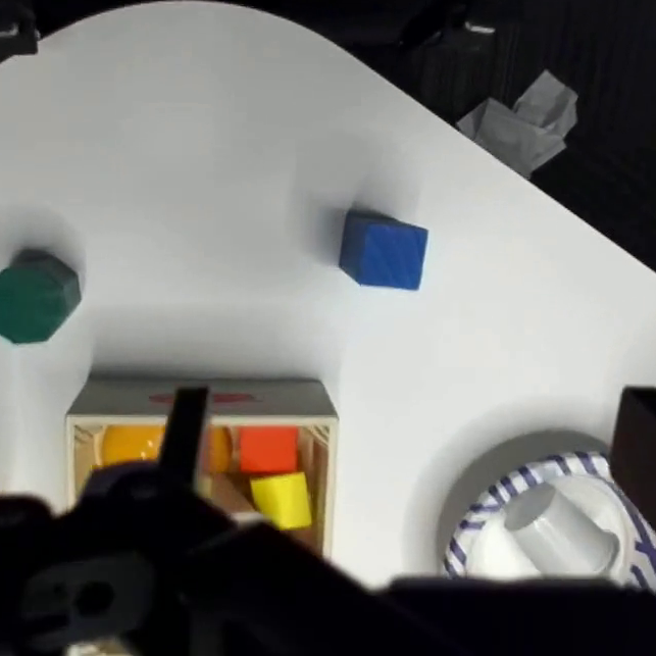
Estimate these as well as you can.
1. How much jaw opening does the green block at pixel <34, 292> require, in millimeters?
Around 37 millimetres.
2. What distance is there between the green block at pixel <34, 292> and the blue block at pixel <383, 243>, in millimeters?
Around 170 millimetres.
